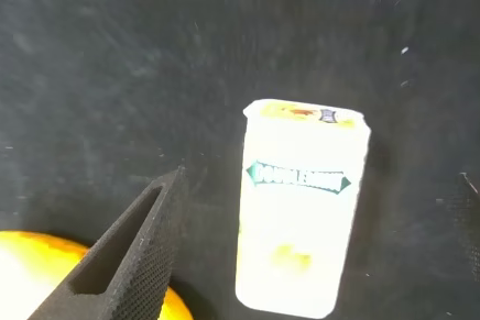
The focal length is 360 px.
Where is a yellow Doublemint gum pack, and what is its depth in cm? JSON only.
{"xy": [306, 142], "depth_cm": 11.6}
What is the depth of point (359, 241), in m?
0.172
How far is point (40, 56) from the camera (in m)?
0.152
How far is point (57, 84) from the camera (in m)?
0.157
